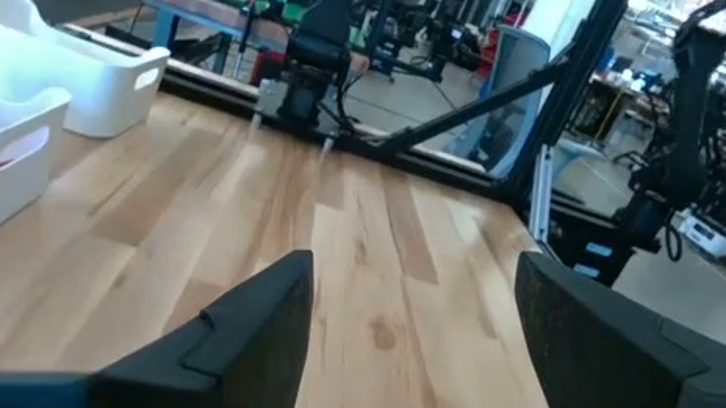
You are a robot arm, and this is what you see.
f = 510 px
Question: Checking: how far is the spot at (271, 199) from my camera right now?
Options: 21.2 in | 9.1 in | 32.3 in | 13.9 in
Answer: 21.2 in

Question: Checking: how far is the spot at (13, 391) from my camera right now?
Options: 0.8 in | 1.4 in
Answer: 1.4 in

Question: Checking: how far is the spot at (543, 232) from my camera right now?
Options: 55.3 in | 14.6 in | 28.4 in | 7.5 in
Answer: 28.4 in

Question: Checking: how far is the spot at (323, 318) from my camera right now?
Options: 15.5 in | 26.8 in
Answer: 15.5 in

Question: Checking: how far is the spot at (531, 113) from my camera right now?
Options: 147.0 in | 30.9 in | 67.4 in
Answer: 30.9 in

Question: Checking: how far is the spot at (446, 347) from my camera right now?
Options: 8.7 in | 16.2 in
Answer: 16.2 in

